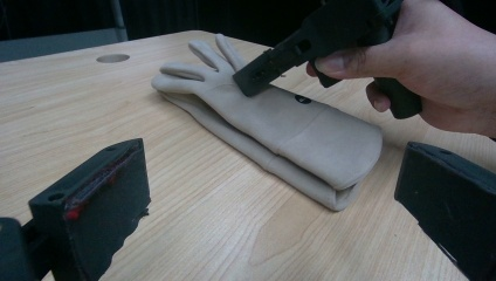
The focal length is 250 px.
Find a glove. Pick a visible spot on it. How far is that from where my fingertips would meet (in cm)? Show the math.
Where the fingertips would meet: at (269, 157), depth ≈ 11.4 cm
Glove: at (309, 143), depth ≈ 18.8 cm
Ahead = object depth − fingertip depth = 18.8 − 11.4 = 7.4 cm
Right of the fingertips ≈ 3.6 cm
Down from the fingertips ≈ -0.5 cm
Total distance = √(ahead² + right² + down²) = √(7.4² + 3.6² + (-0.5)²) = 8.2 cm
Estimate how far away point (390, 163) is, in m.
0.215
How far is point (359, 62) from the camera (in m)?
0.171
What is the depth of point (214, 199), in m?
0.173
